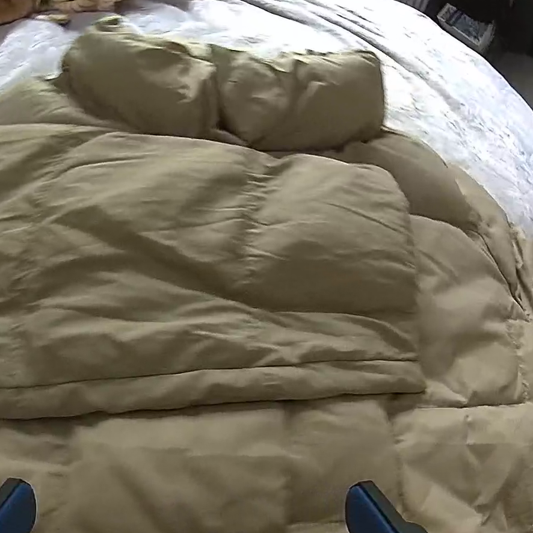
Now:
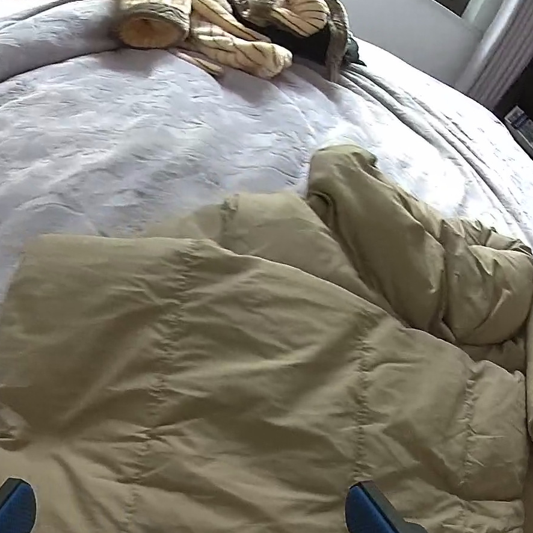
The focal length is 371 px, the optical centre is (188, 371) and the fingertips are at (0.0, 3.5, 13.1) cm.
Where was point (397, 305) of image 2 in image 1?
[139, 122]
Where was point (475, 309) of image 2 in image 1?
[268, 107]
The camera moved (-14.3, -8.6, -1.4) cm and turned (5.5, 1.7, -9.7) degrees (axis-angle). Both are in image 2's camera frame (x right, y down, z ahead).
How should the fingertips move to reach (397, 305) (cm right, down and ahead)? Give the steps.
Match in image 1: (139, 122)
Lens distortion: too large to triangulate
Depth ≈ 20.6 cm
Right of the camera ≈ 13.3 cm
Down from the camera ≈ -4.1 cm
From the fingertips = (right, down, depth) − fingertips = (13.3, -4.1, 20.6) − (0.0, 3.5, 13.1) = (13.3, -7.6, 7.5) cm
If I closed now, would that point be between the fingertips? no
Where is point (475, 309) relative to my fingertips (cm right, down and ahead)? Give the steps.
Match in image 1: (268, 107)
Lens distortion: too large to triangulate
Depth ≈ 20.8 cm
Right of the camera ≈ 21.0 cm
Down from the camera ≈ -4.5 cm
From the fingertips = (right, down, depth) − fingertips = (21.0, -4.5, 20.8) − (0.0, 3.5, 13.1) = (21.0, -8.0, 7.7) cm
If I closed now, would that point be between the fingertips? no
